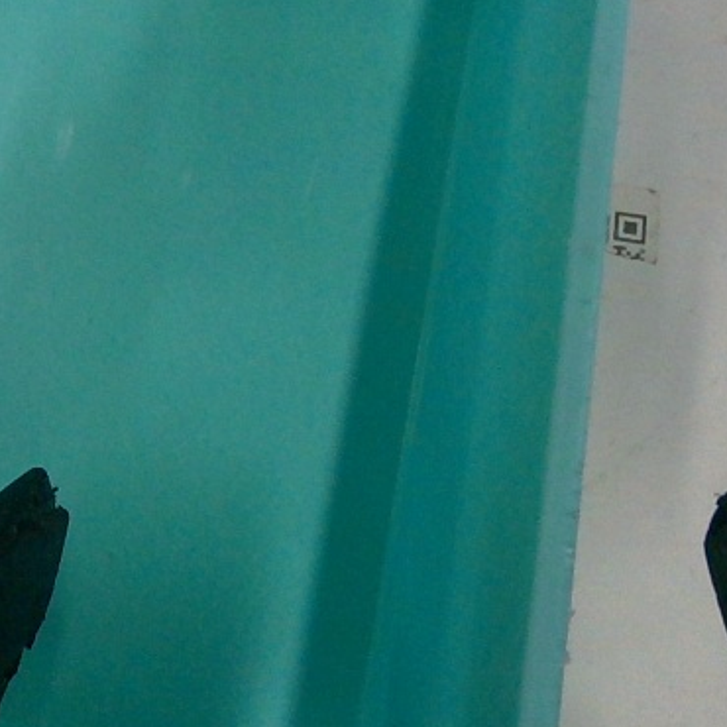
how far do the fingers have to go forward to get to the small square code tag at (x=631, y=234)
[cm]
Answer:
10.4 cm more.
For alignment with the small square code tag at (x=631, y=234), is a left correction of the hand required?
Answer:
No.
